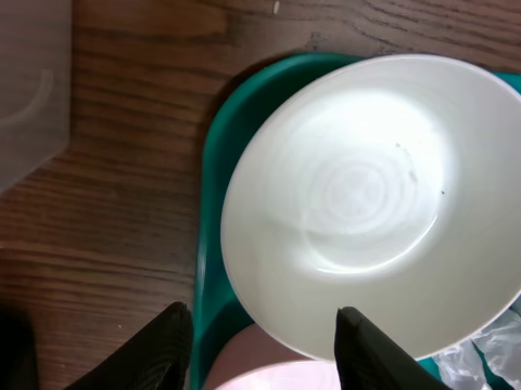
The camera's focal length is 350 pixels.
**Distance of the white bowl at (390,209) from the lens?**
16.3 cm

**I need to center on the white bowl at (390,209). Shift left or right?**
right

